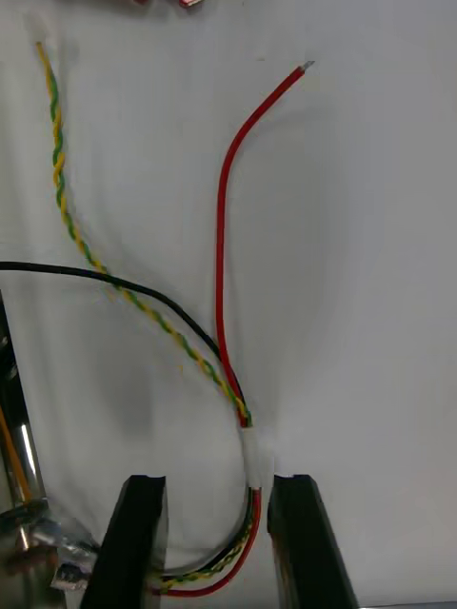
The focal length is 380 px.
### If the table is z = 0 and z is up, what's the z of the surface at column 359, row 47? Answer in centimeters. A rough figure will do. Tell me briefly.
The surface at column 359, row 47 is 0cm above the table.

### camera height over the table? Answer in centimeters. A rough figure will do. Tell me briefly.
The lens's height over the table is 10cm.

